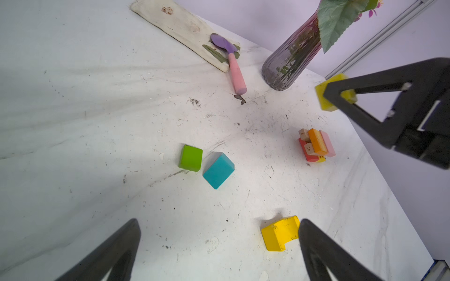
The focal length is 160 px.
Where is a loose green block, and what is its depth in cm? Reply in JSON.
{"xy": [191, 158], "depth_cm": 23.1}
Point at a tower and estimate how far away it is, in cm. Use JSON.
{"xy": [316, 146], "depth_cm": 36.5}
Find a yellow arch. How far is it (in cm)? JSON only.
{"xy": [280, 233], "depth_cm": 23.1}
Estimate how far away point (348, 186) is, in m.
0.425
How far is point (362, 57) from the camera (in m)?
0.695
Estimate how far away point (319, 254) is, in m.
0.077
